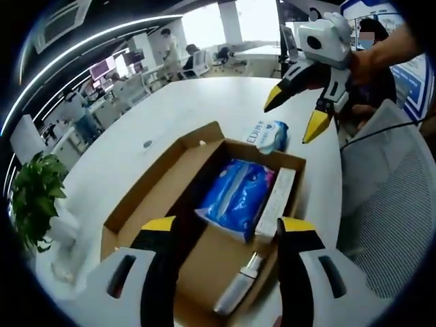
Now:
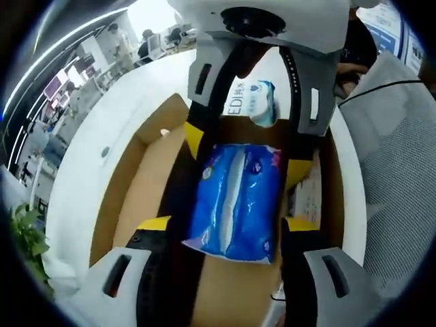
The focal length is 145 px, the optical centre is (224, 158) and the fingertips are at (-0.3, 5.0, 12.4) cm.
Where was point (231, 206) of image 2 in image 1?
[231, 194]
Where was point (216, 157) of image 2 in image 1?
[231, 166]
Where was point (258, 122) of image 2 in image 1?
[262, 150]
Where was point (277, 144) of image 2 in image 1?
[272, 167]
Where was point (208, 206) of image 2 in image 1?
[218, 191]
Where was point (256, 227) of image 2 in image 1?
[242, 210]
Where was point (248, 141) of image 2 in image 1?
[253, 161]
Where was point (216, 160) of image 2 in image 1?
[230, 167]
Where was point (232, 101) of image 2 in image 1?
[252, 133]
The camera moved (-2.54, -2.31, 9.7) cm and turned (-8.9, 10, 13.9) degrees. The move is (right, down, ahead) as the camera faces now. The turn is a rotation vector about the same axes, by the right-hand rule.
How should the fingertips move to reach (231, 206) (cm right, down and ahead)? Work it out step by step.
In image 1: (231, 194)
Lens distortion: small
Without the rotation = (231, 194) rotated by (8.9, -10, -13.9) degrees = (212, 171)
Shift in y = 171 - 206 = -35 px
Pixels from centre = 171 - 158 = 13 px
Depth = (focal length * move down - pixels from centre * move ahead) / shift = (145 * (-2.31) - 13 * 9.7) / (-35) = (-334.95 - 126.1) / (-35) = -461.05 / (-35) = 13.2 cm
Right of the camera ~ 0.7 cm
Down from the camera ~ 4.6 cm
Offset = (right, down, depth) - fingertips = (0.7, 4.6, 13.2) - (-0.3, 5.0, 12.4) = (1.0, -0.4, 0.8) cm
Is that point where the fingertips would close? maybe
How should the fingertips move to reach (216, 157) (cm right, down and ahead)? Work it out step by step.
In image 1: (231, 166)
Lens distortion: small
Without the rotation = (231, 166) rotated by (8.9, -10, -13.9) degrees = (205, 145)
Shift in y = 145 - 157 = -12 px
Pixels from centre = 145 - 158 = -13 px
Depth = (focal length * move down - pixels from centre * move ahead) / shift = (145 * (-2.31) - (-13) * 9.7) / (-12) = (-334.95 - (-126.1)) / (-12) = -208.85 / (-12) = 17.4 cm
Right of the camera = (x - centre x) * depth / focal length = (216 - 224) * 17.4 / 145 = -1.0 cm
Down from the camera = (y - centre y) * depth / focal length = (157 - 158) * 17.4 / 145 = -0.1 cm
Offset = (right, down, depth) - fingertips = (-1.0, -0.1, 17.4) - (-0.3, 5.0, 12.4) = (-0.7, -5.1, 5.0) cm
Is that point where the fingertips would close? no
